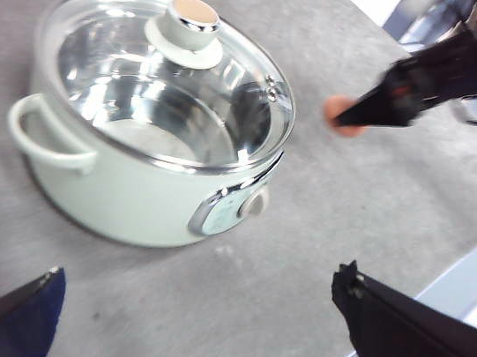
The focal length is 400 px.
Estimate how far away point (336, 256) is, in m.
0.492
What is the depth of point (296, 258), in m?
0.467
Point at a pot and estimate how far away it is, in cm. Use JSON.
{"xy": [156, 114], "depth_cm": 49.0}
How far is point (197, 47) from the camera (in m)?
0.330
